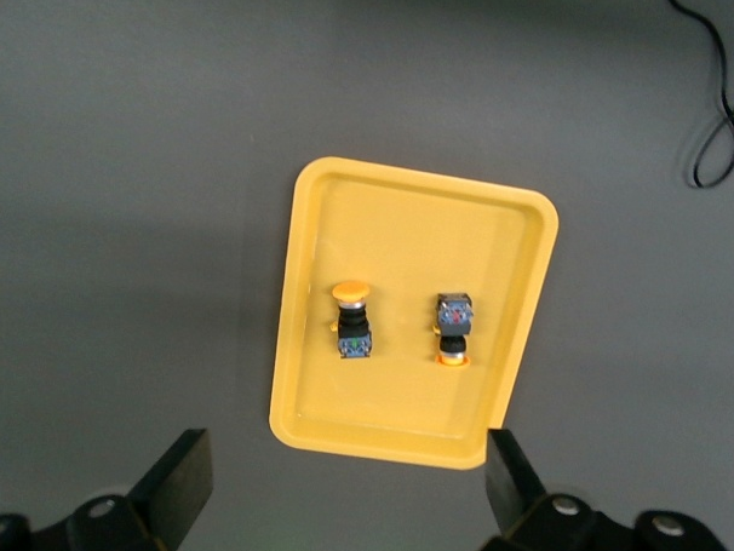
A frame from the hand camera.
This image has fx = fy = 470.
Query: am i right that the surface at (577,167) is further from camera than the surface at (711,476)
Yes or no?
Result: No.
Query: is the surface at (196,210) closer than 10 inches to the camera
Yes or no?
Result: No.
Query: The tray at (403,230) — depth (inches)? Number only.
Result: 19.7
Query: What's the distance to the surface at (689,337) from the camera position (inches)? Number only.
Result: 21.0
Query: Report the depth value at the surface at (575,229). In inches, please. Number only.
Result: 19.7
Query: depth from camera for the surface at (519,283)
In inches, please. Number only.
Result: 19.9
